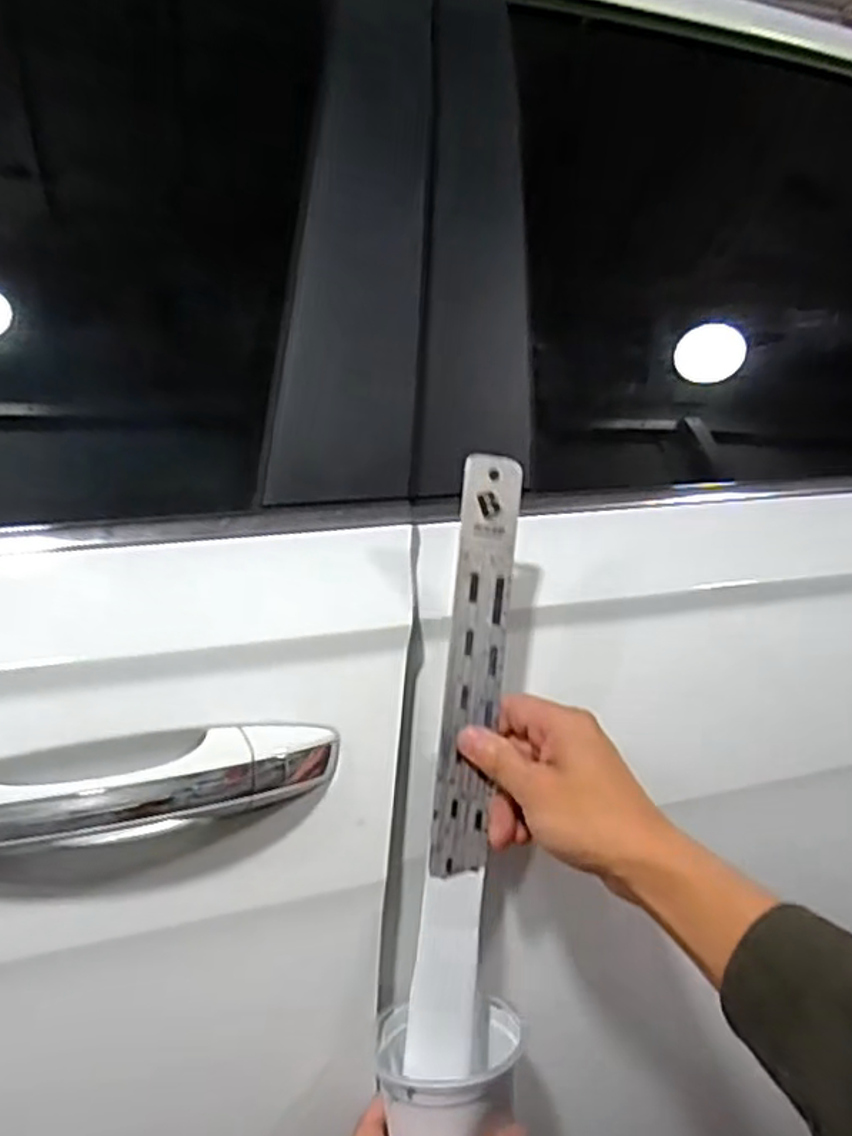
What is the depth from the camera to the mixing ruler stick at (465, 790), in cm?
46.5
